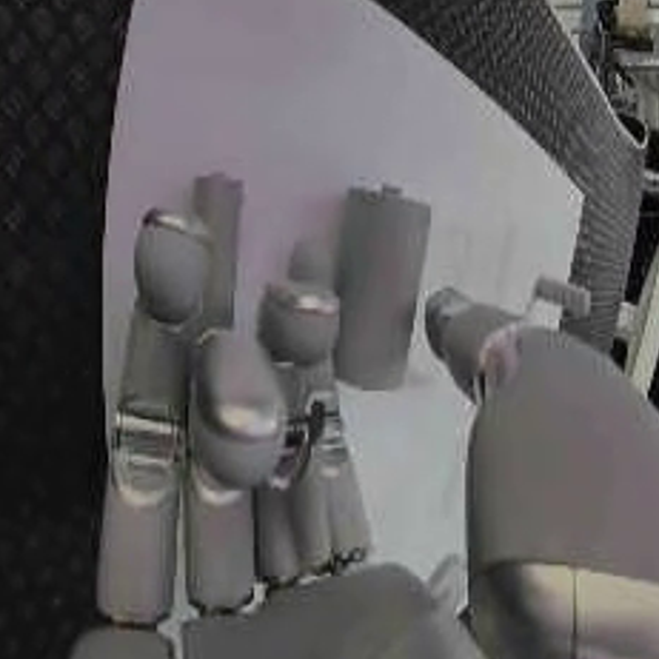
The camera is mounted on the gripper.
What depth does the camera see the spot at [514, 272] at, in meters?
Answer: roughly 0.248 m
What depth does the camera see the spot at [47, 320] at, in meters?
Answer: roughly 0.099 m
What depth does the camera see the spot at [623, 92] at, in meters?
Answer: roughly 1.018 m
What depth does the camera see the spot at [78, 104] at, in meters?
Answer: roughly 0.091 m
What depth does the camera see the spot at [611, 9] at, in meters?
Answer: roughly 0.873 m
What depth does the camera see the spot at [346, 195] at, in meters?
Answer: roughly 0.150 m
